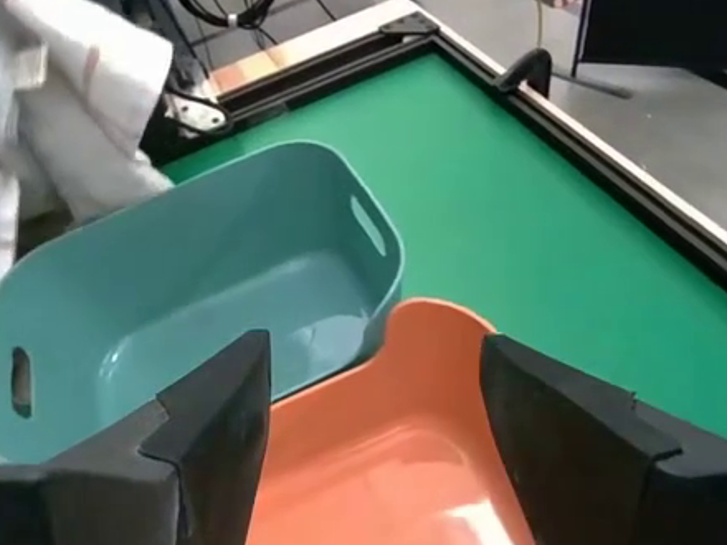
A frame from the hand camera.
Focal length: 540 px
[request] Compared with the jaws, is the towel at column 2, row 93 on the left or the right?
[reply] left
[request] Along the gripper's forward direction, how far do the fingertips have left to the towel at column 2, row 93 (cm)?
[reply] 28.6
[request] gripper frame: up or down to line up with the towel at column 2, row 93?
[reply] up
